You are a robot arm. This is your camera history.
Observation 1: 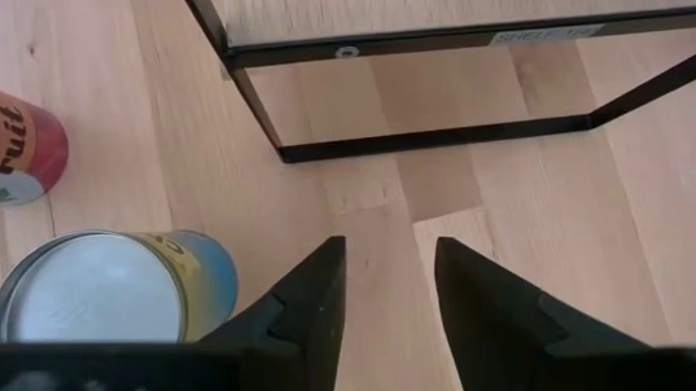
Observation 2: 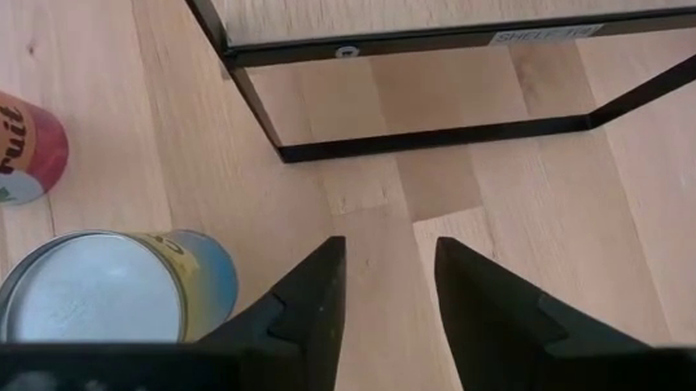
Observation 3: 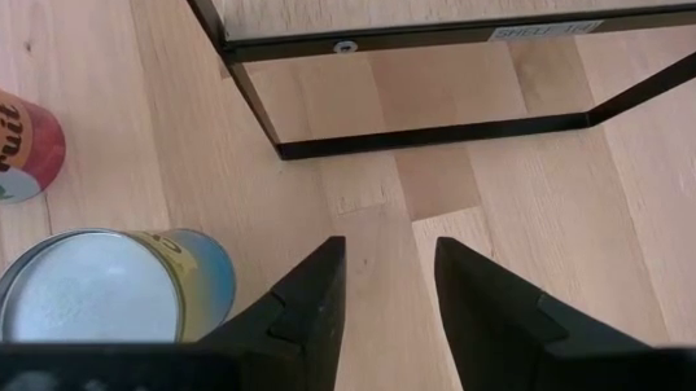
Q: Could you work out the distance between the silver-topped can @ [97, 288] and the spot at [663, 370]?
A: 16.7 centimetres.
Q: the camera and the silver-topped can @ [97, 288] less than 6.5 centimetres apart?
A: No.
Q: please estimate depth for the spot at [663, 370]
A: 4.0 centimetres.
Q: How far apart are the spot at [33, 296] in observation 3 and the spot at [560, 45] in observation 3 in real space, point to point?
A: 31.8 centimetres.
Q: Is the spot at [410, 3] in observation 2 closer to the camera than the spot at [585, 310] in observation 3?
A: Yes.
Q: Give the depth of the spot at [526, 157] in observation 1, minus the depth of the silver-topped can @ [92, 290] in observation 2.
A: 11.3 centimetres.
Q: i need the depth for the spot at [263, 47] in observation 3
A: 11.7 centimetres.
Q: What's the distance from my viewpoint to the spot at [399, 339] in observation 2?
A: 25.3 centimetres.
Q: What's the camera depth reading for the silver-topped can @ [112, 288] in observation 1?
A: 15.6 centimetres.
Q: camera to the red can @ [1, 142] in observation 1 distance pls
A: 20.5 centimetres.
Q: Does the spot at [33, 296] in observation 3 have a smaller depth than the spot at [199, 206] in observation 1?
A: Yes.
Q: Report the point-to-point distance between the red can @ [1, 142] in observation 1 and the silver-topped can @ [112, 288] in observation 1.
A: 11.2 centimetres.
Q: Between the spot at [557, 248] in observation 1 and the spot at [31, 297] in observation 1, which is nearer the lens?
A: The spot at [31, 297] in observation 1.
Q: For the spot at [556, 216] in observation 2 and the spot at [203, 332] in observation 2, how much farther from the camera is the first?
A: 8.7 centimetres.
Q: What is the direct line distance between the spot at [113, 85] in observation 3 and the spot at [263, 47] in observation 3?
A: 19.1 centimetres.
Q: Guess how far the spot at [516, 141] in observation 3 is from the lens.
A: 26.9 centimetres.
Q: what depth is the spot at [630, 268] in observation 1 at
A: 26.3 centimetres.
